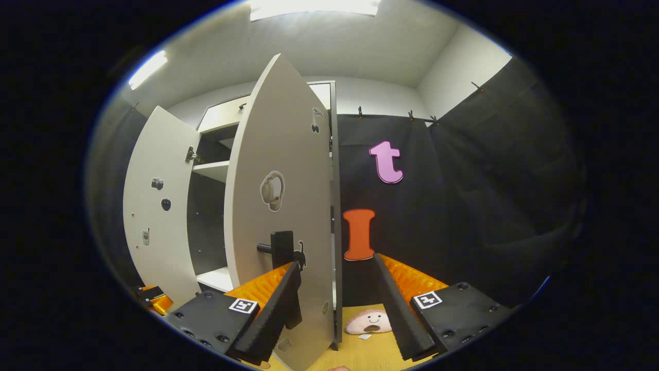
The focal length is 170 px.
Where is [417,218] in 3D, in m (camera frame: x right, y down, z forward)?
(0.492, 0.185, 0.828)

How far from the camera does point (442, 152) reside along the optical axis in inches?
33.77

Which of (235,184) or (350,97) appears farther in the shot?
(350,97)

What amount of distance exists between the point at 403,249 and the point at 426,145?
0.75 m

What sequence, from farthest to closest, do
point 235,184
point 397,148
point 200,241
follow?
point 397,148 → point 200,241 → point 235,184

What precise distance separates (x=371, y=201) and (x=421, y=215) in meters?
0.31

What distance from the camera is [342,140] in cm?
98.0

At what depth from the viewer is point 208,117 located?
472 mm

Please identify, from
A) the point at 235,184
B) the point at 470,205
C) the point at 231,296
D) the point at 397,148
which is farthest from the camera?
the point at 397,148

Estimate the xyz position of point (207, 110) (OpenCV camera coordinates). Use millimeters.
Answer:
(-528, -386, 486)

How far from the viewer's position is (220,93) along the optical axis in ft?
5.35

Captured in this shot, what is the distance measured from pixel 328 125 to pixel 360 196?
555 millimetres

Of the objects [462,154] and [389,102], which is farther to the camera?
[389,102]

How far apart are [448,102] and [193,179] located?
2204mm

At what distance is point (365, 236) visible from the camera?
85.8cm

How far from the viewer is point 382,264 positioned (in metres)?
0.12

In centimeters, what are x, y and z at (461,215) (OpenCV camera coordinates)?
(73.9, 16.4, 70.3)

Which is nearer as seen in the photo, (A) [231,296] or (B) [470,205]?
(A) [231,296]

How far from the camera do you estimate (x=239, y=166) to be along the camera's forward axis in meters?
0.14

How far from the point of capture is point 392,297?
0.242ft

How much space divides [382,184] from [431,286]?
863mm

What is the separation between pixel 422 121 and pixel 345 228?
100.6 centimetres

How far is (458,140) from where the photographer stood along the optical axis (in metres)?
0.74
